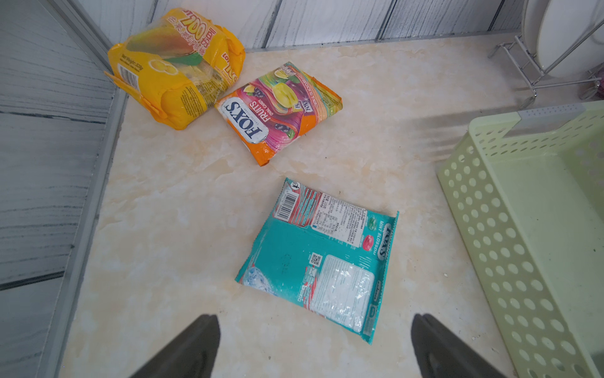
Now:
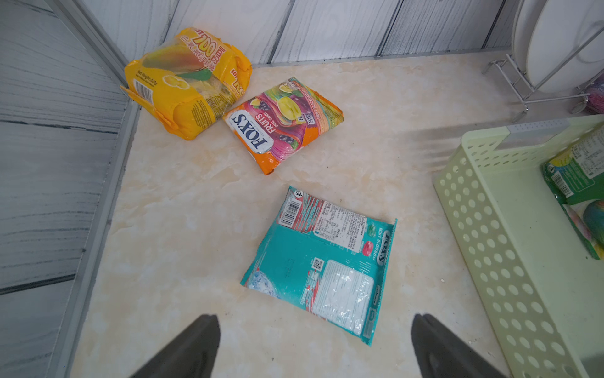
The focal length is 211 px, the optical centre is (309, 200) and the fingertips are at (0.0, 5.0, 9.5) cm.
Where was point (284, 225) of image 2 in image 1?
[281, 219]
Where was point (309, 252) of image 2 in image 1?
[306, 247]
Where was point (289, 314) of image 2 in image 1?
[286, 311]
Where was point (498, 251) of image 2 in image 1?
[506, 246]
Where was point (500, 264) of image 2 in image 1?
[508, 258]
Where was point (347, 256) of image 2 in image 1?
[346, 251]
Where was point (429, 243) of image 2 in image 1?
[432, 236]
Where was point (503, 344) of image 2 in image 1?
[508, 340]
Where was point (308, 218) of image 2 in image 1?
[306, 211]
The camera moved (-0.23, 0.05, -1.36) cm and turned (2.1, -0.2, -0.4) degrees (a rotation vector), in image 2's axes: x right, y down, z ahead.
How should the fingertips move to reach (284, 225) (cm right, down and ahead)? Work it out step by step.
Same point in image 1: (281, 219)
Lens distortion: small
With the camera's turn undone = (281, 219) rotated by (-2.1, 0.2, 0.4) degrees = (281, 227)
Parallax in x = 281 - 284 = -3 px, too small to triangulate
Depth by eye ~ 26.8 cm
Right of the camera ~ -3.1 cm
Down from the camera ~ 3.0 cm
From the fingertips = (right, down, depth) - fingertips = (-3.1, 3.0, 26.8) - (0.0, 5.0, 9.5) = (-3.1, -2.0, 17.3) cm
Between the fingers? no
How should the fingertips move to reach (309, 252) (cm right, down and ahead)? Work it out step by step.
Same point in image 1: (306, 247)
Lens distortion: small
With the camera's turn undone = (306, 247) rotated by (-2.1, 0.2, 0.4) degrees = (306, 255)
Parallax in x = 306 - 309 = -3 px, too small to triangulate
Depth by eye ~ 25.5 cm
Right of the camera ~ 0.0 cm
Down from the camera ~ 5.9 cm
From the fingertips = (right, down, depth) - fingertips = (0.0, 5.9, 25.5) - (0.0, 5.0, 9.5) = (0.0, 0.9, 16.0) cm
Between the fingers? no
